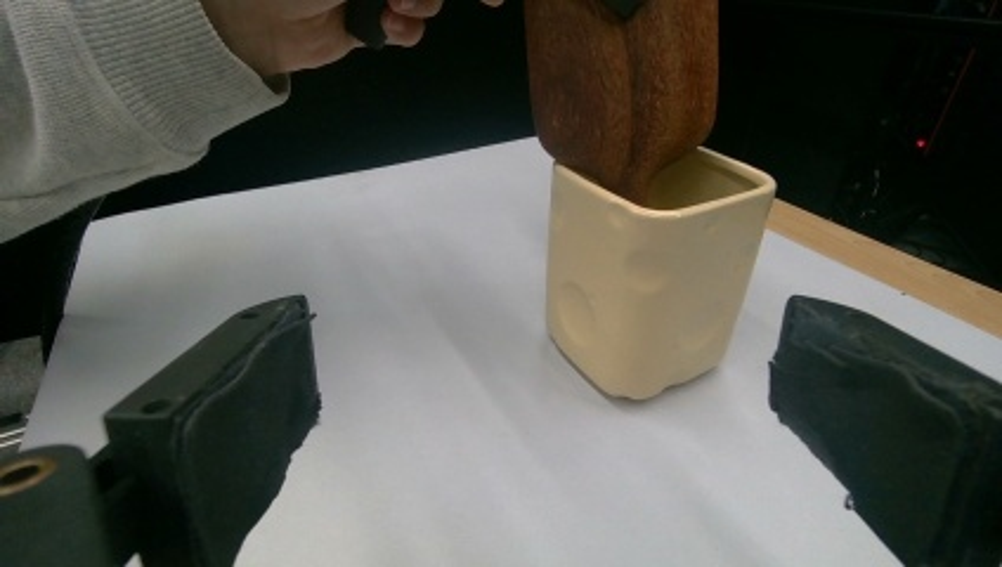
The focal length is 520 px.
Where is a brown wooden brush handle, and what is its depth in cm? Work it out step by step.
Position in the image: (620, 72)
Edge pixels: (532, 102), (714, 102)
Apparent span = 714 - 532 = 182 px
Physical span ~ 8.3 cm
Distance from the camera = focal length * physical span / apparent span = 520 * 8.3 / 182 = 23.7 cm
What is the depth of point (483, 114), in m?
0.83
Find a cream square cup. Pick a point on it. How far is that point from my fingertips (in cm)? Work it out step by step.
Where the fingertips would meet: pixel (540, 313), depth ~ 11.2 cm
Cream square cup: pixel (648, 265), depth ~ 21.3 cm
Ahead = object depth - fingertip depth = 21.3 - 11.2 = 10.1 cm
Right of the fingertips ~ 5.3 cm
Down from the fingertips ~ -1.4 cm
Distance = sqrt(ahead**2 + right**2 + down**2) = sqrt(10.1**2 + 5.3**2 + (-1.4)**2) = 11.5 cm
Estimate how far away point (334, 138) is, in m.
0.73
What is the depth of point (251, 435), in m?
0.07
